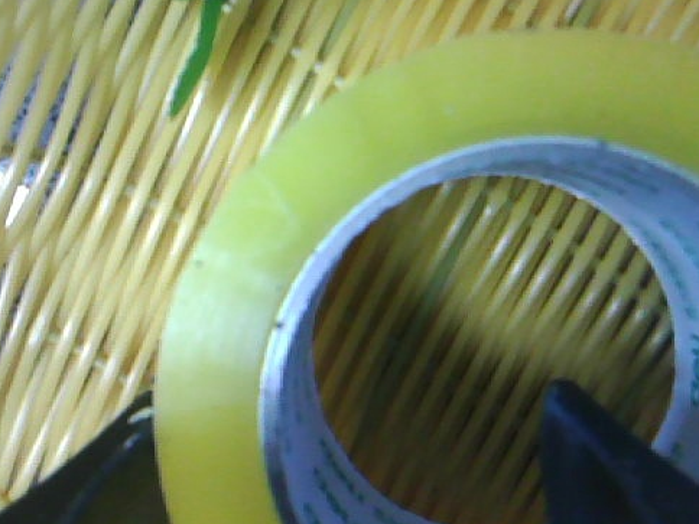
Query: What's the camera's distance to the spot at pixel (x=331, y=504) (meters)? Tell me briefly.
Result: 0.119 m or so.
Query: If I'm looking through this camera, how far away is the spot at pixel (x=231, y=146) (meters)? Tell me briefly.
Result: It's about 0.151 m away.
Query: Tell me the distance from the viewpoint to the spot at pixel (x=364, y=176). (in meters) Tell me briefly.
Result: Estimated at 0.096 m.
Query: Depth reading at the spot at pixel (x=286, y=520) (meters)? Tell me briefly.
Result: The camera is 0.097 m from the spot at pixel (x=286, y=520).
Query: Going by depth from the camera, is the spot at pixel (x=672, y=249) the nearer one relative to the spot at pixel (x=187, y=280)? Return a boolean.
Result: False
Query: What's the distance from my viewpoint to the spot at pixel (x=162, y=363) (meters)? Tell me briefly.
Result: Close to 0.097 m.
